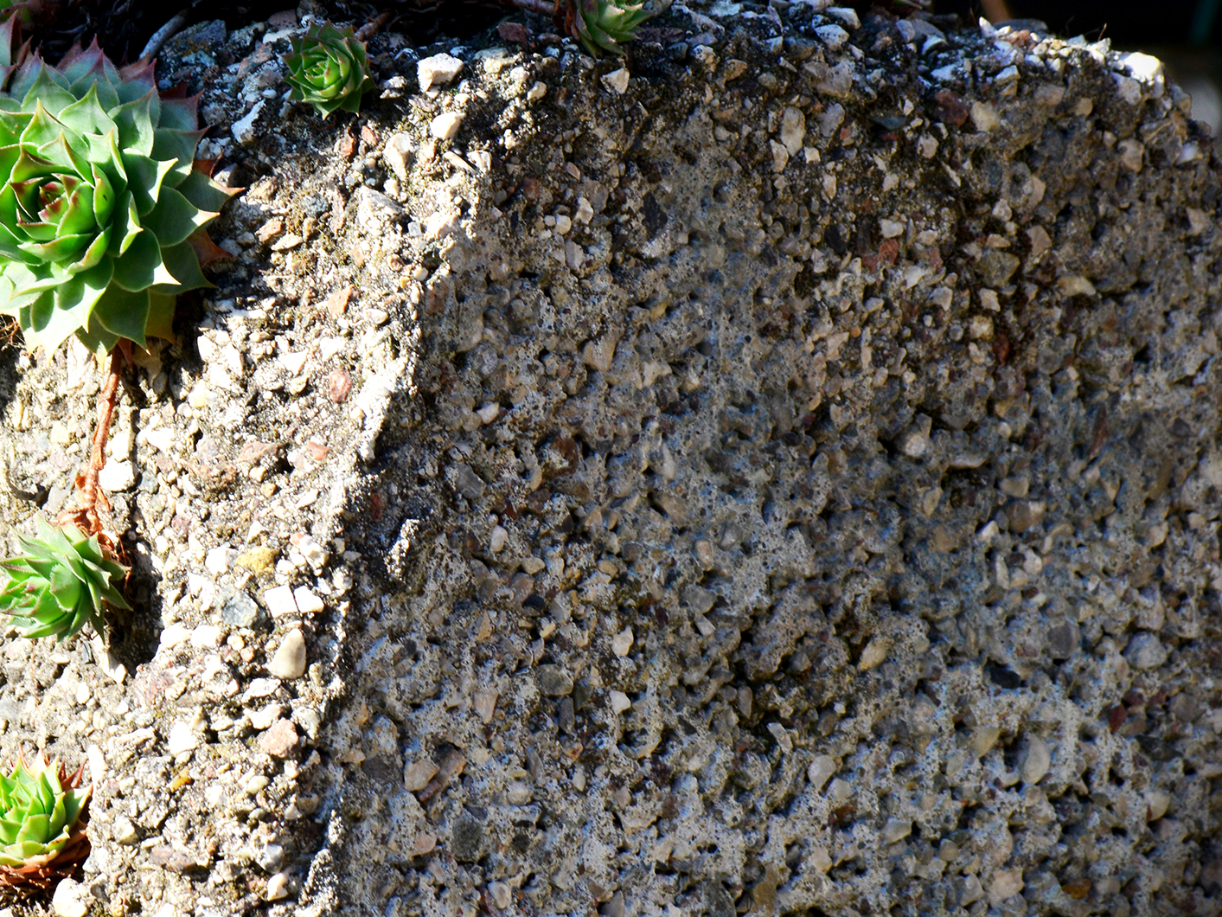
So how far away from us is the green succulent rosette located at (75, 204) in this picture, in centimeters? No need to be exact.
45
